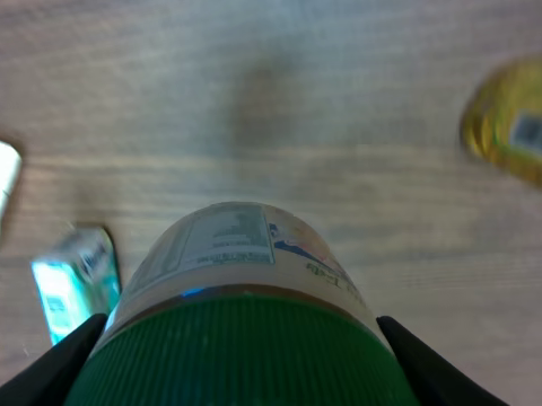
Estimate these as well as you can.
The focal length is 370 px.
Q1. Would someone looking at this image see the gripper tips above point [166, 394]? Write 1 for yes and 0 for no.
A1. 1

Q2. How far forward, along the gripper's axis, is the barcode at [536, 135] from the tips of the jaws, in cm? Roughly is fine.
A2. 9

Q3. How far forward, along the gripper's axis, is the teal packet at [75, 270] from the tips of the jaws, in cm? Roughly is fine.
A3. 10

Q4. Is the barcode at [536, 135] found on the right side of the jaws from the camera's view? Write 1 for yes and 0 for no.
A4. 1

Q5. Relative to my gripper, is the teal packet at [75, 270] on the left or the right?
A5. left

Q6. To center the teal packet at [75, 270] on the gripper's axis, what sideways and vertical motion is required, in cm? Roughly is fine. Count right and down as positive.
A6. [-10, 5]

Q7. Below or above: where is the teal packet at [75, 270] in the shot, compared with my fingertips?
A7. above

